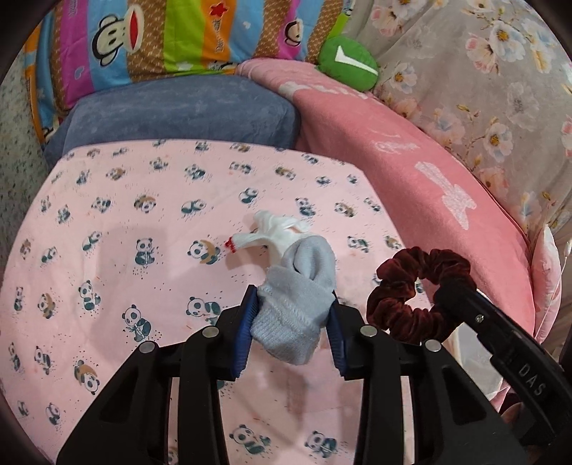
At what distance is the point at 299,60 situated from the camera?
2.786ft

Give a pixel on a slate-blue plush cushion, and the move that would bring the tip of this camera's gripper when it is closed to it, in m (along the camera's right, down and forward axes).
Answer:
(186, 111), offset (-0.260, -0.341, 0.310)

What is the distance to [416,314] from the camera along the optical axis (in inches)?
4.80

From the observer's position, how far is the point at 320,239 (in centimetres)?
12.3

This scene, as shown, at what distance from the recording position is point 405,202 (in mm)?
462

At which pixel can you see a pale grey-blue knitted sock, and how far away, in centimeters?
[297,297], 10.1 centimeters

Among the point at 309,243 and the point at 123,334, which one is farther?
the point at 123,334

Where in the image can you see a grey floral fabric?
[483,89]

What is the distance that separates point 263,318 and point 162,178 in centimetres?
28.1

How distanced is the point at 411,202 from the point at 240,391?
1.590 feet

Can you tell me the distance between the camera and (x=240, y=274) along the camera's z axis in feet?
0.764

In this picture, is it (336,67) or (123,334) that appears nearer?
(123,334)

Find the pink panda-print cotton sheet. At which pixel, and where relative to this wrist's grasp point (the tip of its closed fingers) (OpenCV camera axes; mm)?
[118, 222], offset (-219, -50, 86)

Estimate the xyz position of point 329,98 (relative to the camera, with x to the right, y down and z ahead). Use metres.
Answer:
(0.124, -0.447, 0.618)

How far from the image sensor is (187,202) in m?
0.267

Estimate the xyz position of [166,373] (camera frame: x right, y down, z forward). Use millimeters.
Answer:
(-48, 53, 61)

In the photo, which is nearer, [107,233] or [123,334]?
[123,334]

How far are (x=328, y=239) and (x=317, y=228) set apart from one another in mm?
22

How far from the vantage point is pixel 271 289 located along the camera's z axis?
0.107 metres

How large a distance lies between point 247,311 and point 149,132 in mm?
485

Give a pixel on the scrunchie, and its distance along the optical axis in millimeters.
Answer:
(422, 290), 300 millimeters

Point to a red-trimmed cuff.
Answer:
(231, 244)

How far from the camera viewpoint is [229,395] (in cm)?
15.4
